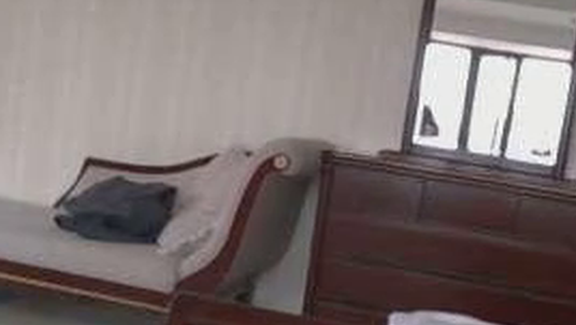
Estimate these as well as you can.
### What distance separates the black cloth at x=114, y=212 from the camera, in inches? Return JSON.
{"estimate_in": 127.1}

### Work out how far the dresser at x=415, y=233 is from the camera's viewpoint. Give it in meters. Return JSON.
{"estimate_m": 3.212}

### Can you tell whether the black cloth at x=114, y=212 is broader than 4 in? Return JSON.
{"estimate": true}

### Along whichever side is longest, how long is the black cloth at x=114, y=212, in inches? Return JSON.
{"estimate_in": 17.0}

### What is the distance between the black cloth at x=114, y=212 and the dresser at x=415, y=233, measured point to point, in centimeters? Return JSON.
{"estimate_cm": 114.9}

